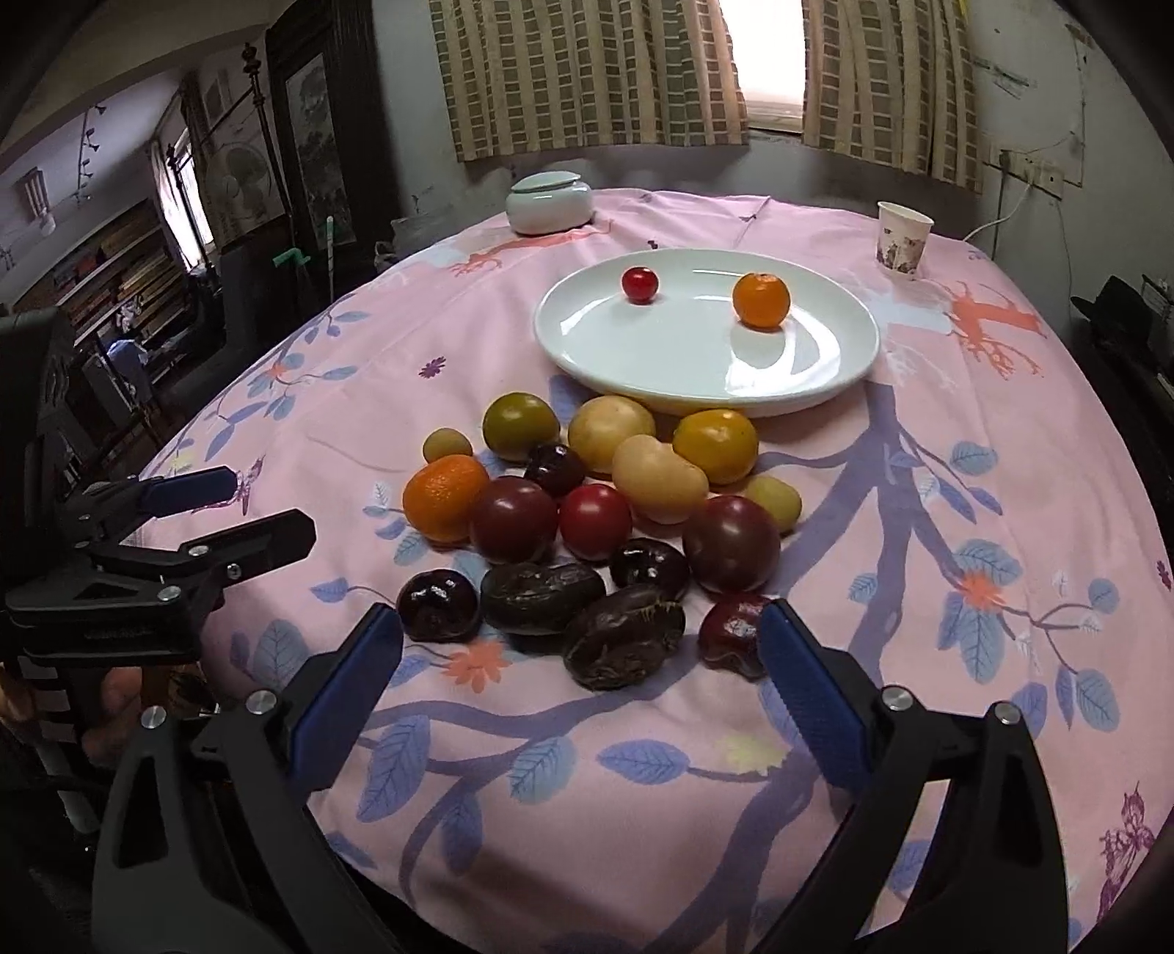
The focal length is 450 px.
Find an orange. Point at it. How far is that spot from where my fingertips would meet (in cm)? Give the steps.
Where the fingertips would meet: at (585, 604), depth ~ 12.9 cm
Orange: at (442, 492), depth ~ 20.1 cm
Forward = object depth - fingertip depth = 20.1 - 12.9 = 7.2 cm
Right of the fingertips ~ -6.5 cm
Down from the fingertips ~ -3.1 cm
Distance = sqrt(forward**2 + right**2 + down**2) = sqrt(7.2**2 + (-6.5)**2 + (-3.1)**2) = 10.2 cm
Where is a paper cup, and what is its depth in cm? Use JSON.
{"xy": [902, 236], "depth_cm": 35.8}
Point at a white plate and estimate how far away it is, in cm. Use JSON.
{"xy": [682, 352], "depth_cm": 30.8}
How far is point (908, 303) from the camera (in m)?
0.343
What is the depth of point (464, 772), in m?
0.121
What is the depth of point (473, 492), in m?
0.204
